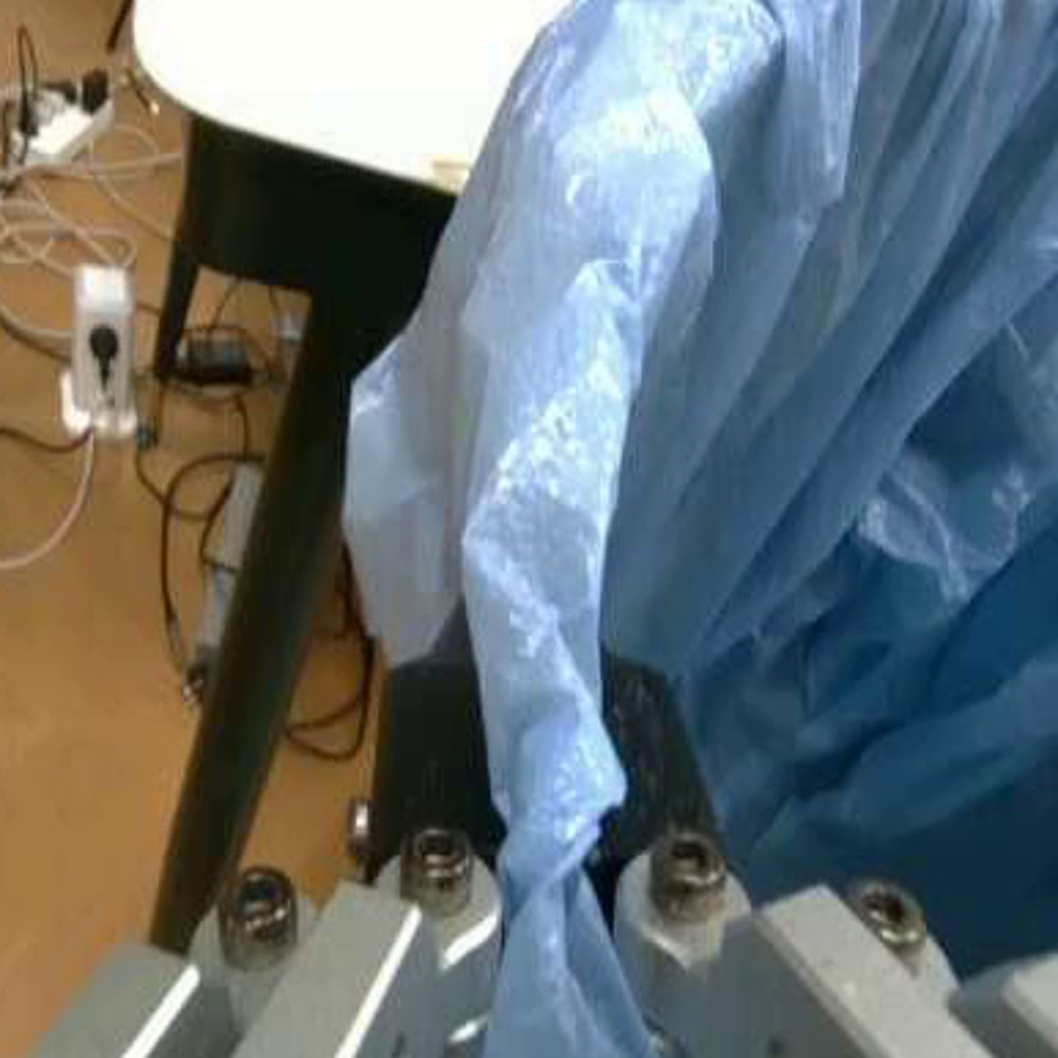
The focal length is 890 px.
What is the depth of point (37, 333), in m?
1.264
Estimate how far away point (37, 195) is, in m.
1.420
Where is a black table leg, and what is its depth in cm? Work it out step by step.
Location: (294, 538)
Opposite edges: (232, 616), (308, 637)
Size in pixels = sqrt((308 - 232)^2 + (637 - 616)^2) = 79 px
Physical size ≈ 3.8 cm
Distance = focal length * physical size / size in pixels = 890 * 3.8 / 79 = 42.8 cm
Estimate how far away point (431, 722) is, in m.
0.113
